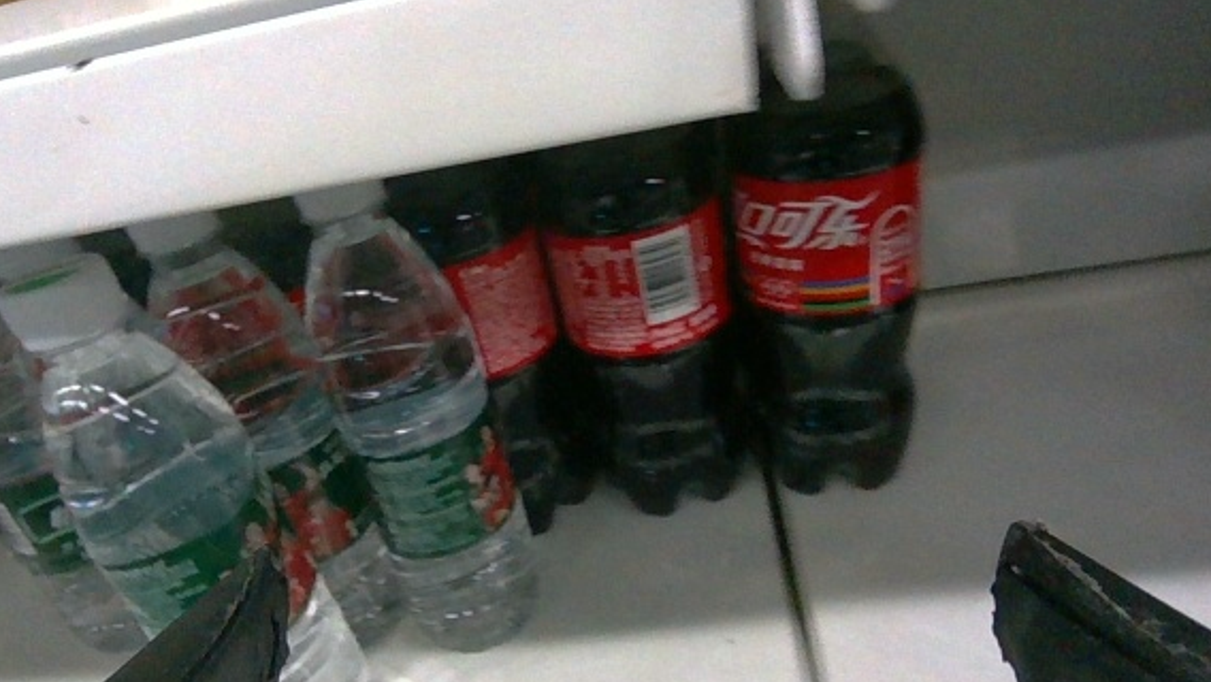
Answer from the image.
the white cap @ (x=71, y=305) grasp width: 0.8 inches
